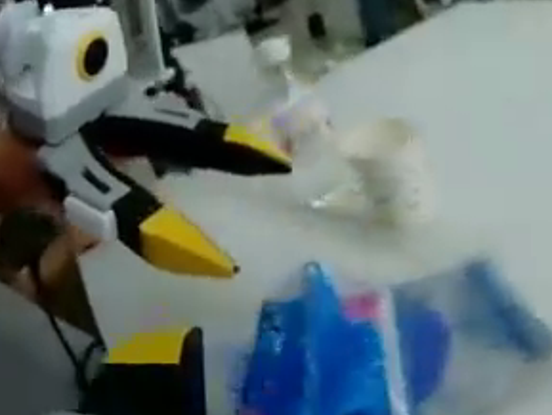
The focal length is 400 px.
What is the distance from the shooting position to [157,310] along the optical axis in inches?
15.84

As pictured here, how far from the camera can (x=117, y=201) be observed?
0.665ft

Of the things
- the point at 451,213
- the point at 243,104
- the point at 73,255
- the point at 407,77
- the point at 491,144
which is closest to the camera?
the point at 451,213

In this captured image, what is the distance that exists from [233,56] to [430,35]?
1.444 metres

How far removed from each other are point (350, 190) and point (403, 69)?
1.249 ft

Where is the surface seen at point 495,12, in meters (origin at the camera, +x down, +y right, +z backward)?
(-0.498, 0.539, -0.832)

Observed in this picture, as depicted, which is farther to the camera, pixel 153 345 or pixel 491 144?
pixel 491 144

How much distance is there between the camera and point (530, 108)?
416 millimetres

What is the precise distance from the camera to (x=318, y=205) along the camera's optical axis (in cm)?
43.8

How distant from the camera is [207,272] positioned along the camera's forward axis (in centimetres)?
19.9

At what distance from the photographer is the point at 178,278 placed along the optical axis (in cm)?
43.4

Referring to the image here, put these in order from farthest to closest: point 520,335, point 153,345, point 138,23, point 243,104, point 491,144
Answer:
point 243,104
point 138,23
point 491,144
point 520,335
point 153,345

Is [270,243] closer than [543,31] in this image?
Yes

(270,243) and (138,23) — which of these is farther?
(138,23)

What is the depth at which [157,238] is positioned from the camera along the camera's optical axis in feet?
0.643

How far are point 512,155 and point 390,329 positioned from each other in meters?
0.244

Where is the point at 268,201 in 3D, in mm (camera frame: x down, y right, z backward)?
(-7, -9, -489)

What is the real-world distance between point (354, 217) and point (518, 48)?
1.595ft

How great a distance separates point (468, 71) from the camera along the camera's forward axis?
1.905ft

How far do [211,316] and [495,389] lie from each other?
0.809ft

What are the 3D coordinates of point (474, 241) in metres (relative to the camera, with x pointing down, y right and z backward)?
(0.031, 0.157, -0.298)

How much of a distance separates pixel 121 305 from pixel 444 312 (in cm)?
35.0

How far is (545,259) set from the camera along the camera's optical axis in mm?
249
